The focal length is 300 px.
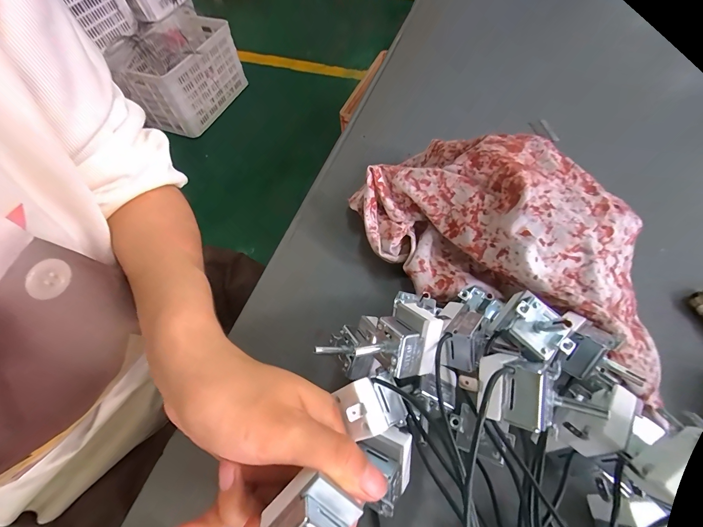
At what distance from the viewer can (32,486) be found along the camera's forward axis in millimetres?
266

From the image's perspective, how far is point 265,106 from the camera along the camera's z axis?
6.416 feet

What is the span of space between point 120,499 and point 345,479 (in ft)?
1.04

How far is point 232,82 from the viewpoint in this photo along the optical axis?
5.376ft

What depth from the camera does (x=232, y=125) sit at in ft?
6.65

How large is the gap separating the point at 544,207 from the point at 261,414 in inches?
8.62

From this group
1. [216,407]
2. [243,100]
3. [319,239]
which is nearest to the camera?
[216,407]

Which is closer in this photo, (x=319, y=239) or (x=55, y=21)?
(x=55, y=21)

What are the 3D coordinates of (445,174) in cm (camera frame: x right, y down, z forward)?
(7.7, -7.3, 24.5)

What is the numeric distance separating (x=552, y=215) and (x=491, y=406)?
0.466 feet

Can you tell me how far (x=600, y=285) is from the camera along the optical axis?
0.684ft

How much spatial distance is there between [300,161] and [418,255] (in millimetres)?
1947

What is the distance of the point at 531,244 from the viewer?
8.26 inches

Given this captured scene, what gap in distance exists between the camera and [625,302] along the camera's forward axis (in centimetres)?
22.6

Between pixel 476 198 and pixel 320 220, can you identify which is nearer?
pixel 476 198

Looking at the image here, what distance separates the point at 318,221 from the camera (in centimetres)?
30.9

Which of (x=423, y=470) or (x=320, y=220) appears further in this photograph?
(x=320, y=220)

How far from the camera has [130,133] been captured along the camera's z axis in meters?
0.25

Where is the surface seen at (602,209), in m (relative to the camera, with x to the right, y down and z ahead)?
(0.175, -0.038, 0.209)

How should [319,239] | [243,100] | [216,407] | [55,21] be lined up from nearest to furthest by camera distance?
[216,407] → [55,21] → [319,239] → [243,100]

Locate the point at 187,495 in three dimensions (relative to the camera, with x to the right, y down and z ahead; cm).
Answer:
(-10.9, 15.3, 19.8)

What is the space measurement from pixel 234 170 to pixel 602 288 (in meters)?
2.28

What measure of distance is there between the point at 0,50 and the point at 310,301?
0.768ft
